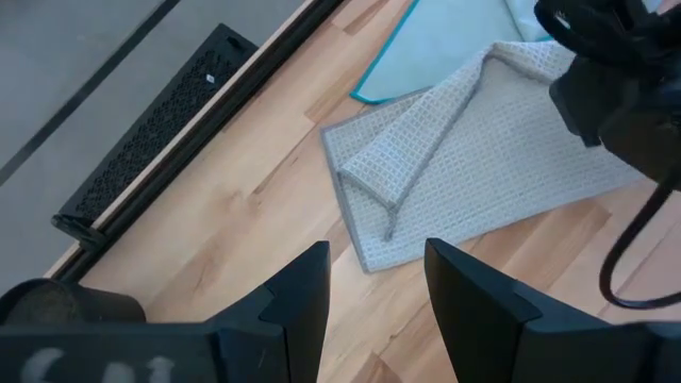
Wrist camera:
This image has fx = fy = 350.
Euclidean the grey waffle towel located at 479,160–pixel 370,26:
0.222m
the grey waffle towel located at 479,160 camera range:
0.373m
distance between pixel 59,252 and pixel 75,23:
1.183m
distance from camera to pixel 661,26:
0.206m
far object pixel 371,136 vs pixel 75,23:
Pixel 75,23
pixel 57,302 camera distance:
0.328m
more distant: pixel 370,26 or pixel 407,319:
Pixel 370,26
